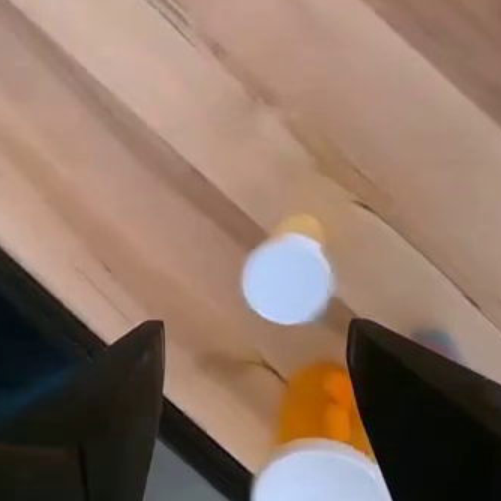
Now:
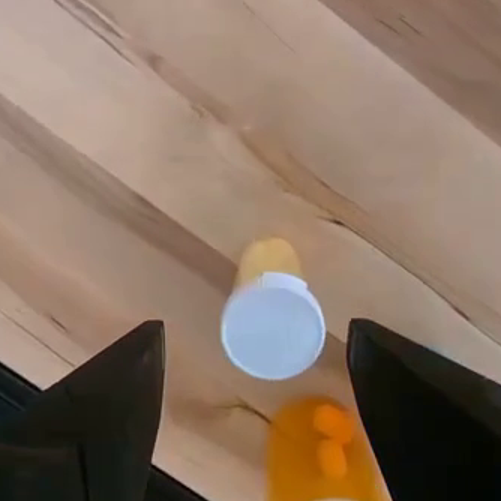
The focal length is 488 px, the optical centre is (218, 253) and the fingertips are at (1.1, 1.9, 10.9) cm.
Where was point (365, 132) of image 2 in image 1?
[399, 128]
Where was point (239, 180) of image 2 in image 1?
[281, 161]
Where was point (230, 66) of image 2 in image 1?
[284, 60]
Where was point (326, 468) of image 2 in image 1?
[331, 431]
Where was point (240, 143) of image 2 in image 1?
[286, 128]
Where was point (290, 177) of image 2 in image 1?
[327, 162]
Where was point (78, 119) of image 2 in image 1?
[149, 96]
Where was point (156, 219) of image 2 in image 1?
[205, 189]
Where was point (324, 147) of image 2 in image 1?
[361, 138]
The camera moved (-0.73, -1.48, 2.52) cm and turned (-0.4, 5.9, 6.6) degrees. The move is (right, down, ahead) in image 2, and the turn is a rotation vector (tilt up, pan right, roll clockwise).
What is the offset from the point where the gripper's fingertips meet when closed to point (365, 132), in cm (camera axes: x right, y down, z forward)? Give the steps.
Match in image 1: (399, 128)
Lens distortion: small
Without the rotation = (399, 128) rotated by (0.4, -5.9, -6.6) degrees = (329, 112)
Disparity in x = 329 - 365 = -36 px
Pixels from centre = 329 - 218 = 111 px
Depth = (focal length * move right - pixels from centre * move ahead) / disparity = (488 * (-0.73) - 111 * 2.52) / (-36) = (-356.24 - 279.72) / (-36) = -635.96 / (-36) = 17.7 cm
Right of the camera = (x - centre x) * depth / focal length = (365 - 218) * 17.7 / 488 = 5.3 cm
Down from the camera = (y - centre y) * depth / focal length = (132 - 253) * 17.7 / 488 = -4.4 cm
Offset = (right, down, depth) - fingertips = (5.3, -4.4, 17.7) - (1.1, 1.9, 10.9) = (4.2, -6.3, 6.8) cm
Would closing now pinch that exact spot? no
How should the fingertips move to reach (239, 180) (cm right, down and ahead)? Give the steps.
Match in image 1: (281, 161)
Lens distortion: small
Without the rotation = (281, 161) rotated by (0.4, -5.9, -6.6) degrees = (219, 154)
Disparity in y = 154 - 180 = -26 px
Pixels from centre = 154 - 253 = -99 px
Depth = (focal length * move down - pixels from centre * move ahead) / disparity = (488 * (-1.48) - (-99) * 2.52) / (-26) = (-722.24 - (-249.48)) / (-26) = -472.76 / (-26) = 18.2 cm
Right of the camera = (x - centre x) * depth / focal length = (239 - 218) * 18.2 / 488 = 0.8 cm
Down from the camera = (y - centre y) * depth / focal length = (180 - 253) * 18.2 / 488 = -2.7 cm
Offset = (right, down, depth) - fingertips = (0.8, -2.7, 18.2) - (1.1, 1.9, 10.9) = (-0.3, -4.6, 7.3) cm
Would closing now pinch that exact spot? no
